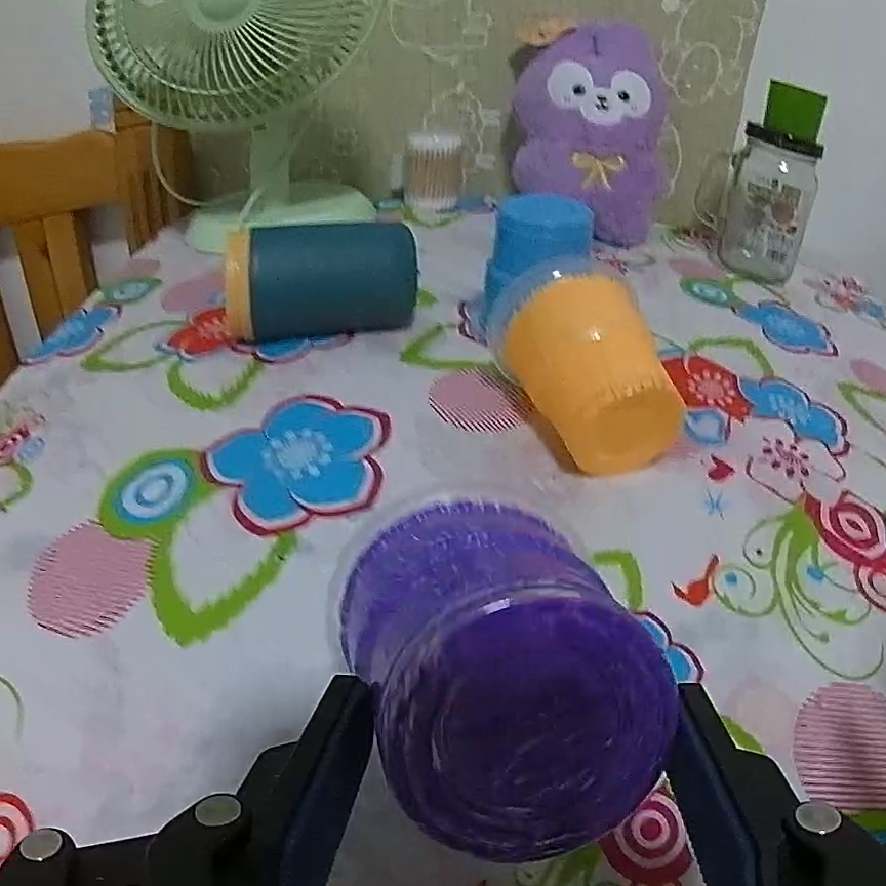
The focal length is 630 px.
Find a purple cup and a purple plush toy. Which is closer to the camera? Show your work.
Purple cup: at (525, 700), depth: about 9.2 cm
Purple plush toy: at (588, 99), depth: about 44.6 cm
Depths: 9.2 < 44.6
Closer: purple cup
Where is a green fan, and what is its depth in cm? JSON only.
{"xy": [200, 57], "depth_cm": 29.2}
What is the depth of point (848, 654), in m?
0.22
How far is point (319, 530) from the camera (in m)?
0.23
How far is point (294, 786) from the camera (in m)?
0.08
